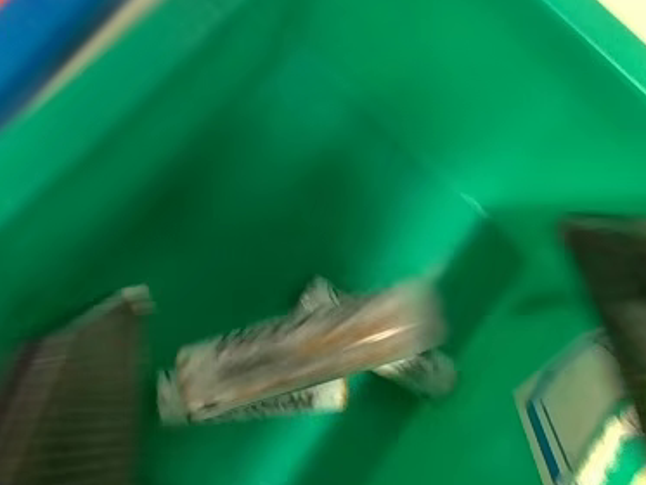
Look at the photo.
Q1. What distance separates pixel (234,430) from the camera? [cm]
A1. 18.9 cm or so.

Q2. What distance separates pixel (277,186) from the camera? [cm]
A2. 20.1 cm or so.

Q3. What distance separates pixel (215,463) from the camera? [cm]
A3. 18.5 cm or so.

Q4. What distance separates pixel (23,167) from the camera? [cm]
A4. 10.4 cm or so.

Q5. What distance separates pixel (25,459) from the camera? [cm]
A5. 6.5 cm or so.

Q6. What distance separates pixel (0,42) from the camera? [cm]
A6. 12.0 cm or so.

